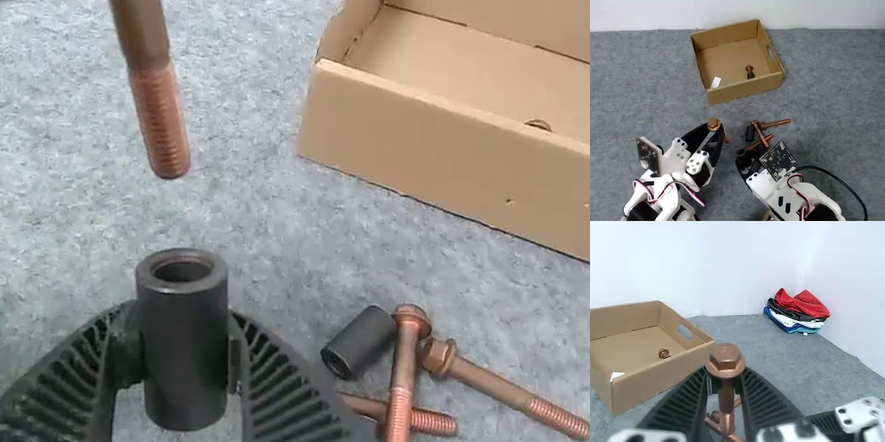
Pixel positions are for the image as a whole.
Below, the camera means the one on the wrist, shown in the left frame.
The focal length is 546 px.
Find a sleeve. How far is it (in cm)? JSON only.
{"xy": [181, 340], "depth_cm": 11.4}
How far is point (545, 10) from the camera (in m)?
0.377
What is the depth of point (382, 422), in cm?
23.3
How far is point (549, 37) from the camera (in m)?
0.388
